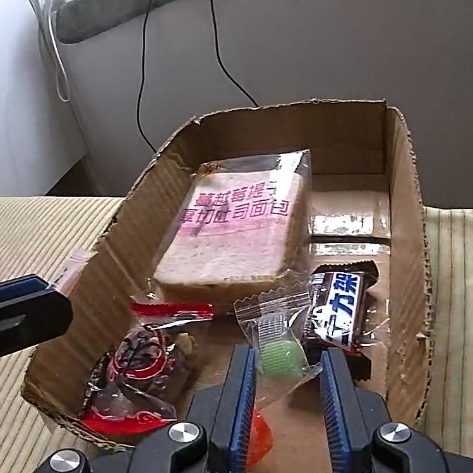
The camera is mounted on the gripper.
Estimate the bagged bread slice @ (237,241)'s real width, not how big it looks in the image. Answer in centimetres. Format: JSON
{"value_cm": 8.8}
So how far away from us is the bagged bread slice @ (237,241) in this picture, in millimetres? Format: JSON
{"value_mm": 229}
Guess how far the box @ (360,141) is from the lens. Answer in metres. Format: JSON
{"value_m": 0.297}
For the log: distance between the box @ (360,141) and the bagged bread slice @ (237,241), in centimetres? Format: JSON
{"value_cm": 13.9}
